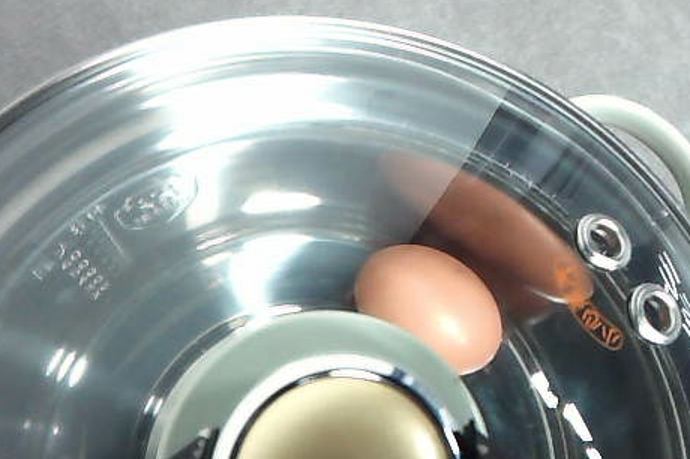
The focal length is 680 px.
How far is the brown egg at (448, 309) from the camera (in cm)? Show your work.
Physical size ≈ 5.0 cm
Edges: (367, 259), (500, 342)
Size in the image = √((500 - 367)² + (342 - 259)²) = 157 px
Distance = focal length · physical size / size in the image = 680 · 5.0 / 157 = 21.7 cm
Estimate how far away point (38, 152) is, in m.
0.172
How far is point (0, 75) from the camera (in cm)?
33.2
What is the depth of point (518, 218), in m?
0.207
